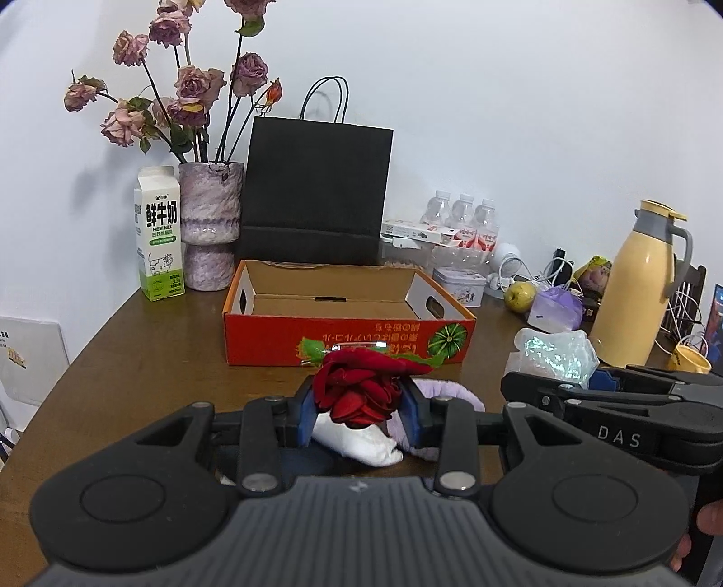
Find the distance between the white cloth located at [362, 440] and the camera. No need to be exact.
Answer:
23 cm
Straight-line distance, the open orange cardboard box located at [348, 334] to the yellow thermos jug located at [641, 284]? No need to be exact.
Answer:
50 cm
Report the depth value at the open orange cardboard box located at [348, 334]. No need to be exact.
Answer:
40 cm
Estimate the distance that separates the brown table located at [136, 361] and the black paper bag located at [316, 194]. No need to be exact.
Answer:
40 cm
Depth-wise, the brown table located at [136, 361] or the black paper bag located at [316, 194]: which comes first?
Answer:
The brown table
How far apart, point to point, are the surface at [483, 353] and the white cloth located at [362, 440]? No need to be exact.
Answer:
33 cm
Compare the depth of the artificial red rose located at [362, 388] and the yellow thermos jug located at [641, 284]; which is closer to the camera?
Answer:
The artificial red rose
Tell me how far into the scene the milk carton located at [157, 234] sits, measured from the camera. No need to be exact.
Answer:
49 cm
